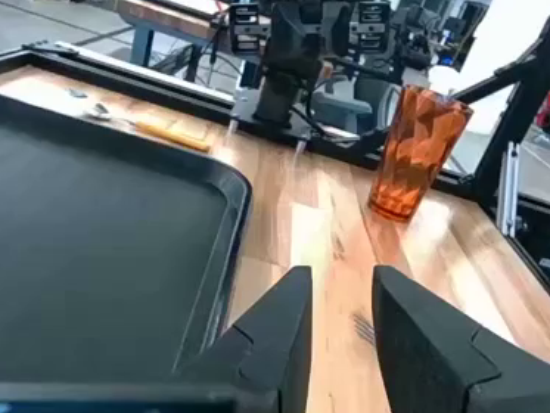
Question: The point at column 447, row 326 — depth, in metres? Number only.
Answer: 0.074

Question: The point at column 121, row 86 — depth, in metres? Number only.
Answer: 0.737

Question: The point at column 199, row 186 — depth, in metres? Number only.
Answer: 0.527

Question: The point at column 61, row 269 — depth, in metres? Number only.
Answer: 0.347

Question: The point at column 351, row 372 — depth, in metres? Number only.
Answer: 0.338

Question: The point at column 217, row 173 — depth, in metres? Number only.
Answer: 0.539

